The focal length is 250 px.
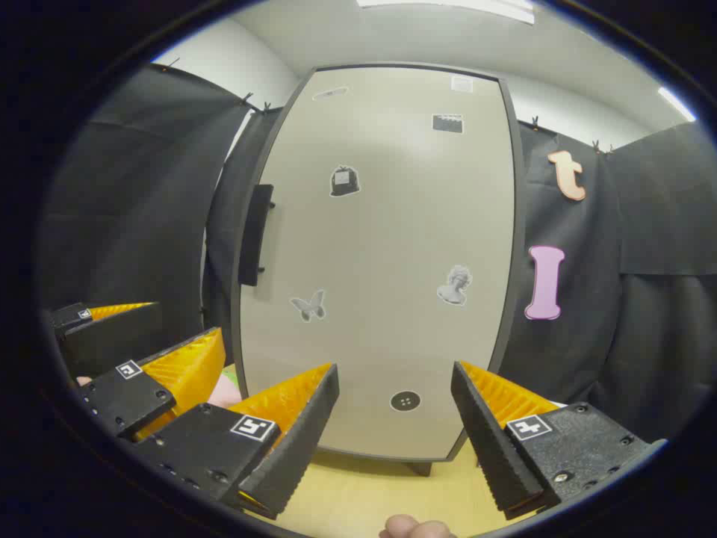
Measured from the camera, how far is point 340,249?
264 mm

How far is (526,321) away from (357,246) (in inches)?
28.71

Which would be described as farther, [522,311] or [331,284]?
[522,311]

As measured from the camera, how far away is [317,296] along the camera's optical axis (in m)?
0.268

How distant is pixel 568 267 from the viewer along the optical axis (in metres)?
0.594

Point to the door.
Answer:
(390, 246)

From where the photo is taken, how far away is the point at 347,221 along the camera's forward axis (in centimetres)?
26.3

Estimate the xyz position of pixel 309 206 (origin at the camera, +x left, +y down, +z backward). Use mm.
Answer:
(60, -84, -273)

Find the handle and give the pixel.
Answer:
(255, 236)

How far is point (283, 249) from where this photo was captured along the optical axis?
0.279 m

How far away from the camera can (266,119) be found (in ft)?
2.482

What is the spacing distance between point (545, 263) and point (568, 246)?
124 millimetres

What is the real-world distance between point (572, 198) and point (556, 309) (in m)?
0.466

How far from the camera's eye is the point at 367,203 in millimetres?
258

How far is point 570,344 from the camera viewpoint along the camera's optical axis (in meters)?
0.603

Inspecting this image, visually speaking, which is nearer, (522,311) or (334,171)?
(334,171)

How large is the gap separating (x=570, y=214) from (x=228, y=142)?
1335mm

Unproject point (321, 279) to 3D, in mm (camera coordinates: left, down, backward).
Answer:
(42, 14, -268)

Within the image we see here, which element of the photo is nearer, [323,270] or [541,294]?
[323,270]
